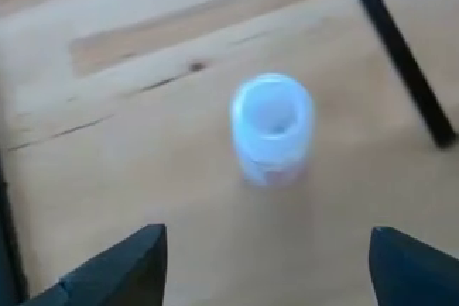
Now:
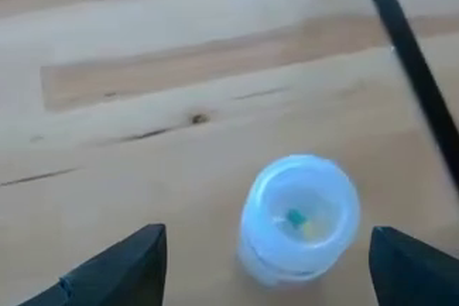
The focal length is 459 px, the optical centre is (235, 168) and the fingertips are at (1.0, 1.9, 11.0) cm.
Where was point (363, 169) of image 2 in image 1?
[333, 90]
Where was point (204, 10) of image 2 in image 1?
out of view
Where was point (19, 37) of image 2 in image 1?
[46, 21]
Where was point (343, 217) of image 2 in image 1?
[302, 114]
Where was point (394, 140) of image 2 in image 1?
[357, 63]
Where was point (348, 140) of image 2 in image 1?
[319, 68]
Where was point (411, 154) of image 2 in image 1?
[373, 73]
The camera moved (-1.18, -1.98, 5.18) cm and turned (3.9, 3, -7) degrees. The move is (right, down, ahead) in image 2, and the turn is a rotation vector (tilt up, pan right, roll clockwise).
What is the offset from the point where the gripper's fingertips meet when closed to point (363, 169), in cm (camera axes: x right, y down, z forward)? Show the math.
In image 1: (333, 90)
Lens distortion: small
Corrected for the turn = (333, 90) rotated by (-3.9, -3, 7) degrees = (314, 133)
Shift in x = 314 - 363 = -49 px
Pixels from centre = 314 - 235 = 79 px
Depth = (focal length · move right - pixels from centre · move ahead) / shift = (459 · (-1.18) - 79 · 5.18) / (-49) = (-541.62 - 409.22) / (-49) = -950.84 / (-49) = 19.4 cm
Right of the camera = (x - centre x) · depth / focal length = (363 - 235) · 19.4 / 459 = 5.4 cm
Down from the camera = (y - centre y) · depth / focal length = (169 - 168) · 19.4 / 459 = 0.0 cm
Offset = (right, down, depth) - fingertips = (5.4, 0.0, 19.4) - (1.0, 1.9, 11.0) = (4.4, -1.9, 8.4) cm
Would the fingertips close on that exact spot? no
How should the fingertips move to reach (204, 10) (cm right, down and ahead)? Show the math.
In image 1: out of view, so can't triangulate
Estimated depth ≈ 22.1 cm
Right of the camera = (x - centre x) · depth / focal length = (204 - 235) · 22.1 / 459 = -1.5 cm
Down from the camera = (y - centre y) · depth / focal length = (10 - 168) · 22.1 / 459 = -7.6 cm
Offset = (right, down, depth) - fingertips = (-1.5, -7.6, 22.1) - (1.0, 1.9, 11.0) = (-2.5, -9.5, 11.1) cm
Would the fingertips close on that exact spot? no
